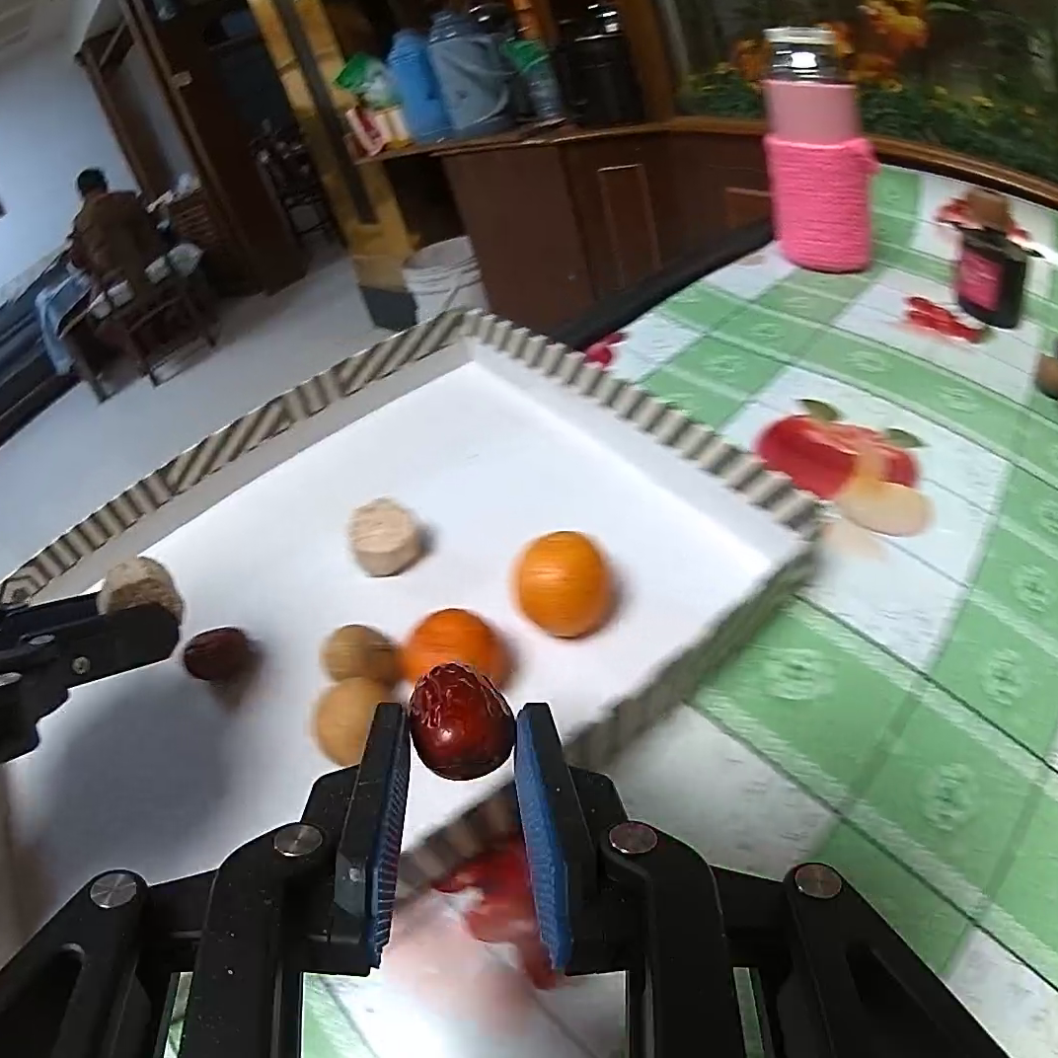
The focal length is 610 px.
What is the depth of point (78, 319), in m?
2.70
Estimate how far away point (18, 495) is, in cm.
258.0
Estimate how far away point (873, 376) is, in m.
0.26
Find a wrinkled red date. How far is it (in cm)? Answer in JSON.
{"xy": [461, 722], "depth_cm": 11.3}
